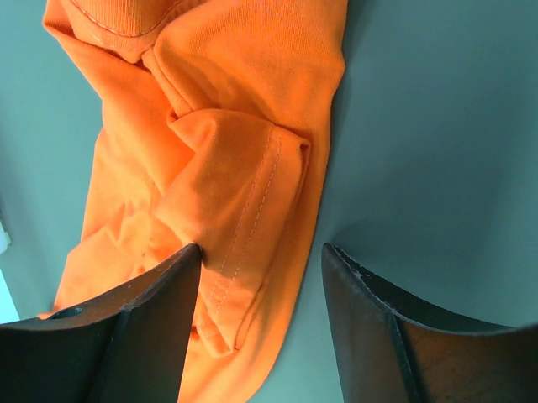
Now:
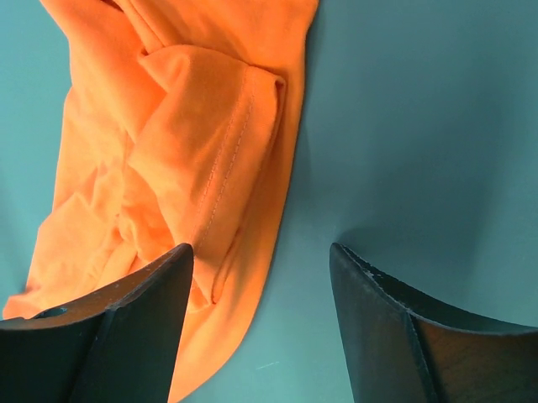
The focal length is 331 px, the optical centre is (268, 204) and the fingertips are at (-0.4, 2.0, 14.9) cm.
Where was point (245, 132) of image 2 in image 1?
[269, 190]
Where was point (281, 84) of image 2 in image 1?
[306, 146]
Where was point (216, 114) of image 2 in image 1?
[241, 173]
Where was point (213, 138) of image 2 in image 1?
[237, 197]
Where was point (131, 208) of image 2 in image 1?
[157, 250]
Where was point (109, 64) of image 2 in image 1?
[140, 124]
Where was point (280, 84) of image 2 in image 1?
[305, 146]
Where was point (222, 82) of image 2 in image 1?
[248, 143]
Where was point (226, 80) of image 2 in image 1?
[252, 140]
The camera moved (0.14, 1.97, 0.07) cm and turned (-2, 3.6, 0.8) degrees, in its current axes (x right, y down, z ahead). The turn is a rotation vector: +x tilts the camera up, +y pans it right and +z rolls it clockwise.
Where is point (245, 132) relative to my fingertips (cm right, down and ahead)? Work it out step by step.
Match in image 1: (269, 190)
Lens distortion: small
With the camera's turn undone = (269, 190) rotated by (2, -3.6, -0.8) degrees = (248, 178)
Disparity in y = 178 − 132 = 46 px
Pixels from centre = 178 − 204 = -26 px
Depth = (focal length × move down − pixels from centre × move ahead) ÷ disparity = (331 × 1.97 − (-26) × 0.07) ÷ 46 = (652.07 − (-1.82)) ÷ 46 = 653.89 ÷ 46 = 14.2 cm
Right of the camera = (x − centre x) × depth ÷ focal length = (245 − 268) × 14.2 ÷ 331 = -1.0 cm
Down from the camera = (y − centre y) × depth ÷ focal length = (132 − 204) × 14.2 ÷ 331 = -3.1 cm
Offset = (right, down, depth) − fingertips = (-1.0, -3.1, 14.2) − (-0.4, 2.0, 14.9) = (-0.6, -5.1, -0.7) cm
If I closed now, would that point be between the fingertips? no
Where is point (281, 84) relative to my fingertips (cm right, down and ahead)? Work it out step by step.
Match in image 1: (306, 146)
Lens distortion: small
With the camera's turn undone = (306, 146) rotated by (2, -3.6, -0.8) degrees = (284, 134)
Disparity in y = 134 − 84 = 50 px
Pixels from centre = 134 − 204 = -70 px
Depth = (focal length × move down − pixels from centre × move ahead) ÷ disparity = (331 × 1.97 − (-70) × 0.07) ÷ 50 = (652.07 − (-4.9)) ÷ 50 = 656.97 ÷ 50 = 13.1 cm
Right of the camera = (x − centre x) × depth ÷ focal length = (281 − 268) × 13.1 ÷ 331 = 0.5 cm
Down from the camera = (y − centre y) × depth ÷ focal length = (84 − 204) × 13.1 ÷ 331 = -4.7 cm
Offset = (right, down, depth) − fingertips = (0.5, -4.7, 13.1) − (-0.4, 2.0, 14.9) = (0.9, -6.7, -1.8) cm
If I closed now, would that point be between the fingertips? no
